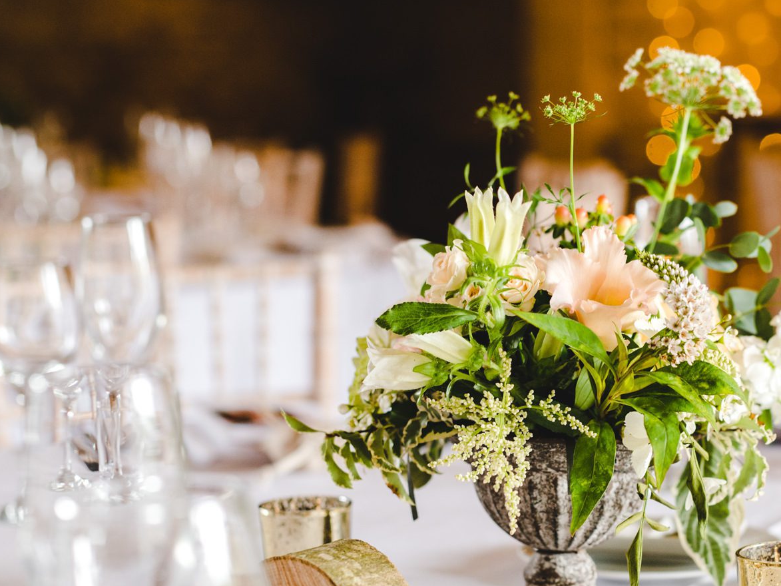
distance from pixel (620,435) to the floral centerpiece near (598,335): 55 millimetres.
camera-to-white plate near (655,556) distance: 1159 millimetres.
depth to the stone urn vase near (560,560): 1025 millimetres.
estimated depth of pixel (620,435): 984 millimetres.
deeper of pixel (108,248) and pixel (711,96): Pixel (108,248).
